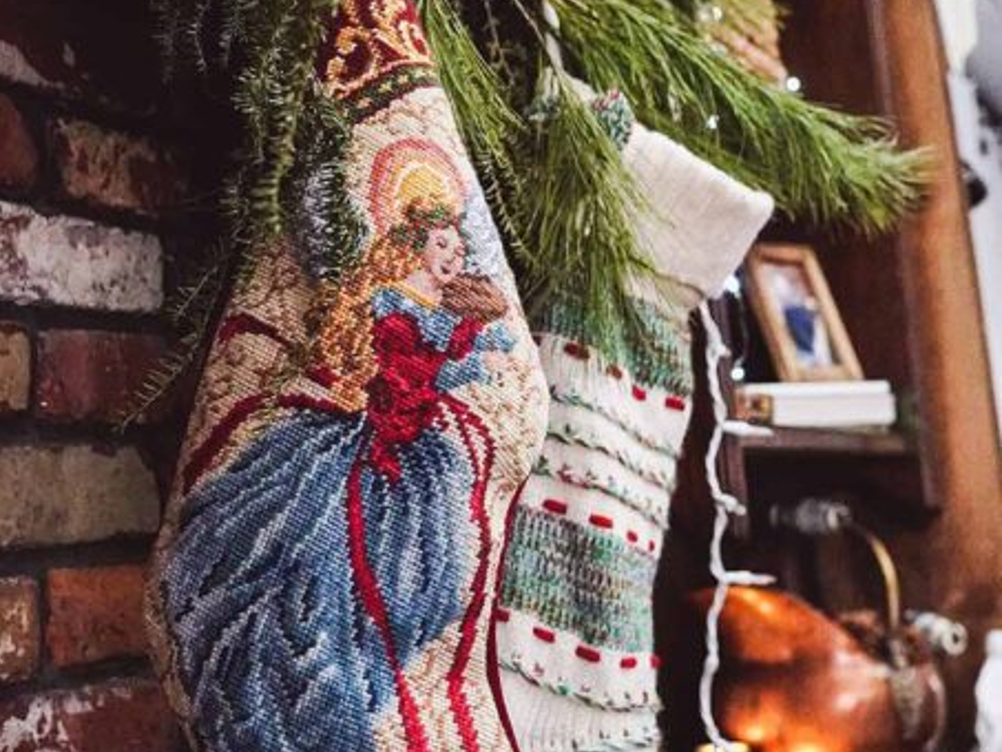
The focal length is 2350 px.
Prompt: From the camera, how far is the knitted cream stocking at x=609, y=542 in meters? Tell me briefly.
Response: The knitted cream stocking at x=609, y=542 sits about 1.4 m away.

